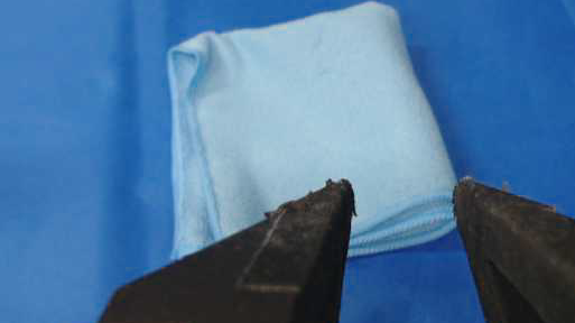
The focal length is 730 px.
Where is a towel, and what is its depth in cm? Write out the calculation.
Position in the image: (299, 120)
Edges: (173, 133), (438, 128)
Size in pixels = sqrt((438 - 173)**2 + (133 - 128)**2) = 265 px
True size ~ 14.2 cm
Distance = focal length * true size / size in pixels = 730 * 14.2 / 265 = 39.1 cm
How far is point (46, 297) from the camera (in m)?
0.343
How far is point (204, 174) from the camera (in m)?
0.366
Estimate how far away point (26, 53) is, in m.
0.445
